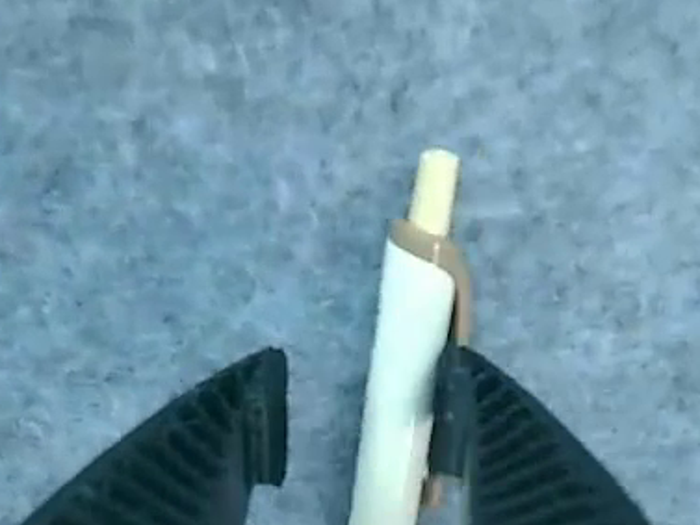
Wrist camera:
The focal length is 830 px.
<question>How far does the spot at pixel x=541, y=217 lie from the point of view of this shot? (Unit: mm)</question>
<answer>~120 mm</answer>
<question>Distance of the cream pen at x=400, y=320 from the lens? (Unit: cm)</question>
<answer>~11.7 cm</answer>
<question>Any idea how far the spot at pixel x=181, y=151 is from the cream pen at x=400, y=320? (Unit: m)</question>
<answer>~0.039 m</answer>
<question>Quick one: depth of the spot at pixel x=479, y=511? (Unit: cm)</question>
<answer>~9.4 cm</answer>
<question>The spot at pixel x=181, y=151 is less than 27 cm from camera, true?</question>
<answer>yes</answer>
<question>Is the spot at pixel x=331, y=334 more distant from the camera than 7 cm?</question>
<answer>yes</answer>
